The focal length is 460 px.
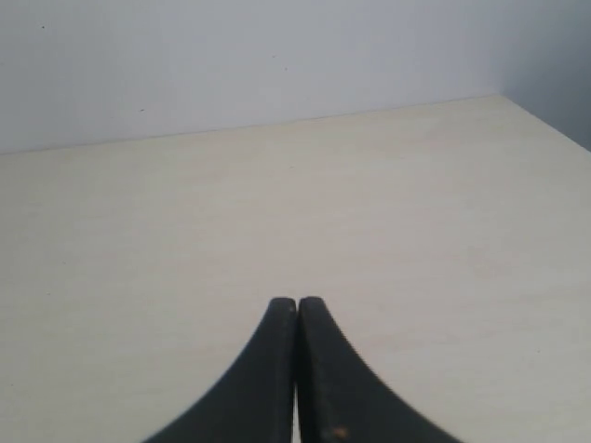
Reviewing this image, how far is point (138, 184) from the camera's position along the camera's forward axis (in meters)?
0.554

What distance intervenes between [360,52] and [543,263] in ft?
1.203

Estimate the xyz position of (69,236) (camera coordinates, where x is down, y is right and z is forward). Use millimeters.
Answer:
(15, -230, 470)

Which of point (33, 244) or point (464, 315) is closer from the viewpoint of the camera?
point (464, 315)

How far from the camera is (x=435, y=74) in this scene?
66.0 cm

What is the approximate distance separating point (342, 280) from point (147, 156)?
0.349m

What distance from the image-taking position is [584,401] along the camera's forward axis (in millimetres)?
305

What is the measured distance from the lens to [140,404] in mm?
316

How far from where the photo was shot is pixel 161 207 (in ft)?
1.680

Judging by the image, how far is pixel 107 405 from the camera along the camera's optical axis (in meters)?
0.316

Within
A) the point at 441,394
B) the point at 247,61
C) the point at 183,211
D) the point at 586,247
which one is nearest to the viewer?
the point at 441,394

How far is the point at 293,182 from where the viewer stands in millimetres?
545

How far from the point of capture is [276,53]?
2.001 ft

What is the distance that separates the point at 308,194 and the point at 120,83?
12.06 inches

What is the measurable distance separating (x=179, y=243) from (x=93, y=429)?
0.192 m

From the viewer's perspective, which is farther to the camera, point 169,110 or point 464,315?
point 169,110

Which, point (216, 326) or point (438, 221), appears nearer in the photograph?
point (216, 326)

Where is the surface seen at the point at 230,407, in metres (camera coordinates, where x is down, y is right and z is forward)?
(0.028, -0.010, 0.071)

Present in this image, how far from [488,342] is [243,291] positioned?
197mm

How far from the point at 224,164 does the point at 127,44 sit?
7.68 inches

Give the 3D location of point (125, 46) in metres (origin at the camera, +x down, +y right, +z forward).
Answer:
(-0.223, -0.217, 0.581)

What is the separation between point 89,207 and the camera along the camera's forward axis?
0.515m

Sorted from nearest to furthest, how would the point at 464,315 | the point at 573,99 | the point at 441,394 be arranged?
1. the point at 441,394
2. the point at 464,315
3. the point at 573,99
